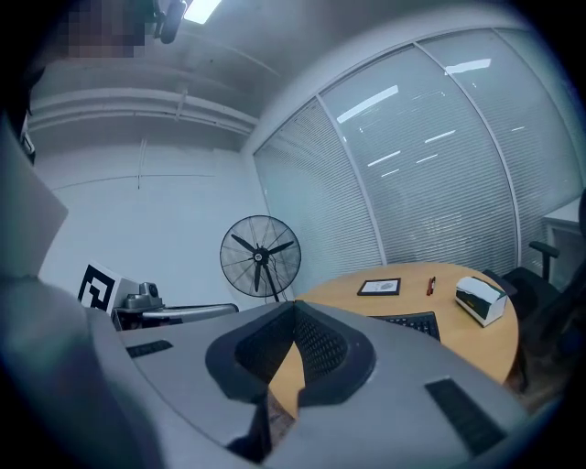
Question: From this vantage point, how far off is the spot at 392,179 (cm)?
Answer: Maybe 79.1cm.

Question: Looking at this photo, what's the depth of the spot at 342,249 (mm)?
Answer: About 1127mm from the camera.

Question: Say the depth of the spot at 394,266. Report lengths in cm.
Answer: It's roughly 77.6cm from the lens.

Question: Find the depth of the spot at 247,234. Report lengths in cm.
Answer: Depth: 121.7cm.

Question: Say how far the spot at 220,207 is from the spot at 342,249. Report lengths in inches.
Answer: roughly 53.0in

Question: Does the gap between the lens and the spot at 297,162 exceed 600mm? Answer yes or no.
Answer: yes

